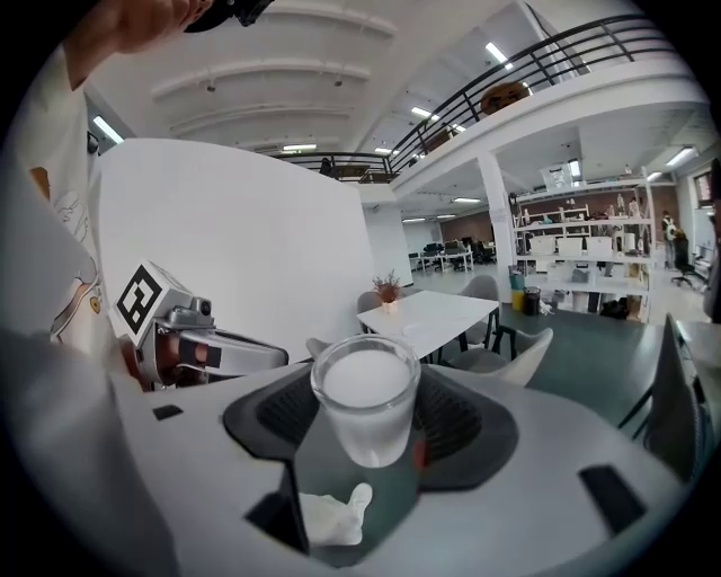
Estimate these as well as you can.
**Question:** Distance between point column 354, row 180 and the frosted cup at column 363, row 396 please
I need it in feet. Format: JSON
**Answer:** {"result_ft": 16.2}

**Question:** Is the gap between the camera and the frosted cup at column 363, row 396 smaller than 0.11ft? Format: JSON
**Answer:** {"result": false}

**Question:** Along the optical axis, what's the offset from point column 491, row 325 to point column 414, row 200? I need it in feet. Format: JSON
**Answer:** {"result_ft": 11.7}

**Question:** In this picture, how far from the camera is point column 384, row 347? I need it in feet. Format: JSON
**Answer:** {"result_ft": 0.3}

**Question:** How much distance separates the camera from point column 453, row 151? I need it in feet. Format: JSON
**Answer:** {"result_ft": 7.2}

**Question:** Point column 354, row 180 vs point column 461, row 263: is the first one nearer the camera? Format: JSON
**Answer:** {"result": true}

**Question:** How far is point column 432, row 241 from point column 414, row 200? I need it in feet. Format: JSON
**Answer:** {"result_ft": 7.6}

